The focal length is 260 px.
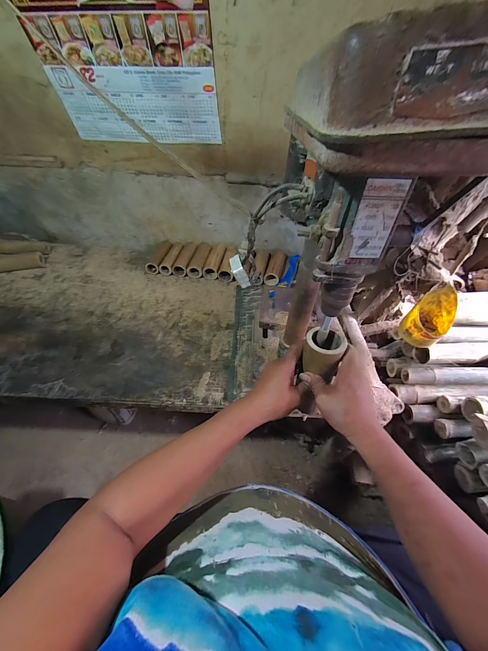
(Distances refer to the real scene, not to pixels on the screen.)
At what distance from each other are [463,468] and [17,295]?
4.586 feet

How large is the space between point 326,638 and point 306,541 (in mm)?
98

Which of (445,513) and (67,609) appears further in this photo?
(445,513)

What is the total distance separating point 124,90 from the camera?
0.734 meters

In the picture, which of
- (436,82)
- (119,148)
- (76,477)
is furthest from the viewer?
(76,477)

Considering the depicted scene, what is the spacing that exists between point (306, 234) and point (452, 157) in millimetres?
153

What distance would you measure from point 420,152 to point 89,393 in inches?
29.22

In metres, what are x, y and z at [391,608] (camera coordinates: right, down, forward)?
(0.144, 0.277, 0.256)

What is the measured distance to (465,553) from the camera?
27.9cm

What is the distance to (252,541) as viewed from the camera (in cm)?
31.4

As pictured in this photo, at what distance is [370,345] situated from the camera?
0.916 meters

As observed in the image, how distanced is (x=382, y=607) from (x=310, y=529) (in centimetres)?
9.6

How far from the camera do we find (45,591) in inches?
8.34

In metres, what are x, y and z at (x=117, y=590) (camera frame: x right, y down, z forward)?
(-0.116, 0.243, 0.240)

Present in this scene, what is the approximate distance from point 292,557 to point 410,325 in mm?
565

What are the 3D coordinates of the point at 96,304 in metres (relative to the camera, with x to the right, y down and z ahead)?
(-0.481, -0.069, 0.853)

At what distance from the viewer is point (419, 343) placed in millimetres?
657

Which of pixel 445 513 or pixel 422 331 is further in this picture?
pixel 422 331

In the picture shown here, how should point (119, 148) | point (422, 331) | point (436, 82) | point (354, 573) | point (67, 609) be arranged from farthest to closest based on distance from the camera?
point (119, 148) > point (422, 331) > point (354, 573) > point (67, 609) > point (436, 82)

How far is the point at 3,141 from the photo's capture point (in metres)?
0.876

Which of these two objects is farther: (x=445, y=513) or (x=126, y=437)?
(x=126, y=437)

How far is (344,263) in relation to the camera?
296 mm

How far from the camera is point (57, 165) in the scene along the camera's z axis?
933 millimetres
